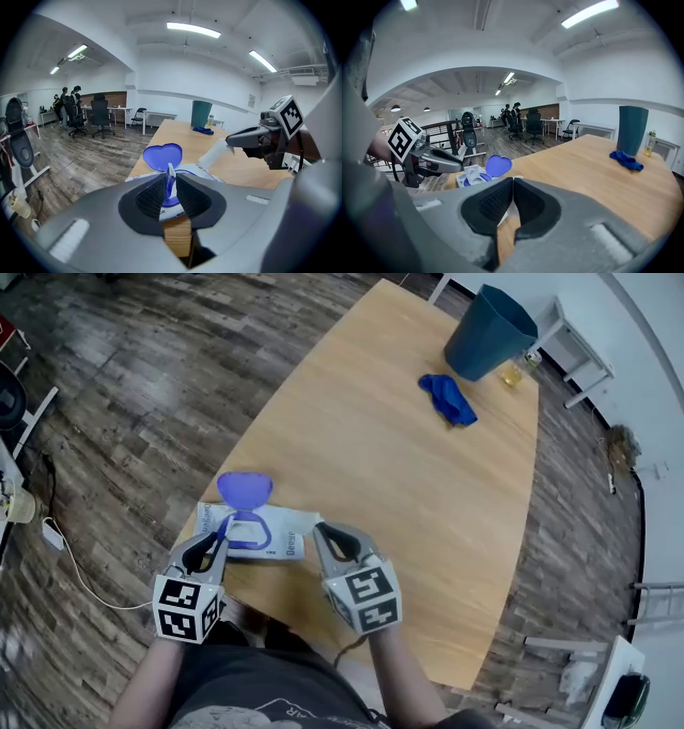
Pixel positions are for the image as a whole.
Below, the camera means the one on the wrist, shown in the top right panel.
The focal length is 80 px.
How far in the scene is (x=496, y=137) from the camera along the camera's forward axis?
368.7cm

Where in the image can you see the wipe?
(506, 216)

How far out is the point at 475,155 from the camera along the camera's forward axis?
2043mm

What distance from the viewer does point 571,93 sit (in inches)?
92.23

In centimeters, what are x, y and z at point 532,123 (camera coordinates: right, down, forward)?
(64.5, -47.1, 277.9)

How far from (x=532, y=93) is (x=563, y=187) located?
4.970 meters

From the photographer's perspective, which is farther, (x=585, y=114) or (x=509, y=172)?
(x=585, y=114)

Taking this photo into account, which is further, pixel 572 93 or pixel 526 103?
pixel 526 103

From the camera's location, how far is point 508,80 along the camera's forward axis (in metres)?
3.616

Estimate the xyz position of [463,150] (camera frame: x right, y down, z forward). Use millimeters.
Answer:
(-1483, 424, 2118)

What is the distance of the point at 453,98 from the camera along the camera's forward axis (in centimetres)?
504.5

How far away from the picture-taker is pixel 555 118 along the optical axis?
3367 millimetres

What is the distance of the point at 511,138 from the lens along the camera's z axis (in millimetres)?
3368

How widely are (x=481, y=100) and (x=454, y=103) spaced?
212.6cm

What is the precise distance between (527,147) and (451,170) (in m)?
2.348

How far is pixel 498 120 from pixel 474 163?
4743 millimetres

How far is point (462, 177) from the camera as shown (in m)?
0.232

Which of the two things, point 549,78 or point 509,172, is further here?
point 549,78
